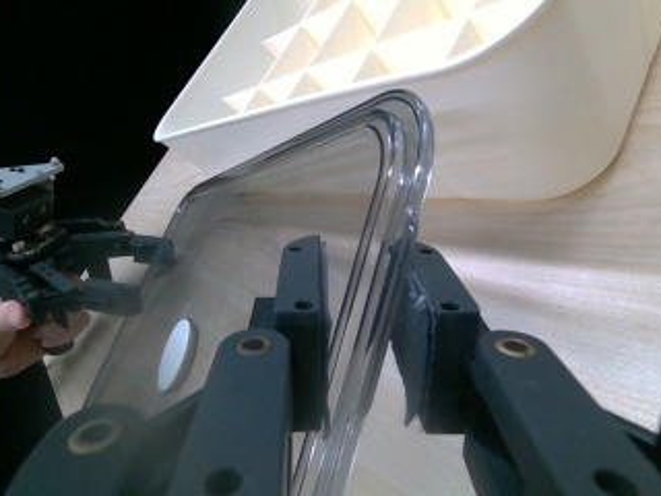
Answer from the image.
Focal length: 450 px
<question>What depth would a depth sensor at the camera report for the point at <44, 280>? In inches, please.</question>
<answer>12.2</answer>
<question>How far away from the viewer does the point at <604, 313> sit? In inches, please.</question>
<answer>5.5</answer>
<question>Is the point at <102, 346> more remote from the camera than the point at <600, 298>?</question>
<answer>Yes</answer>
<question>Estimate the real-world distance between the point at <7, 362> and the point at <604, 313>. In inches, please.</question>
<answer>16.0</answer>
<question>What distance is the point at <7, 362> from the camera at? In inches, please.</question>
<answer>13.7</answer>
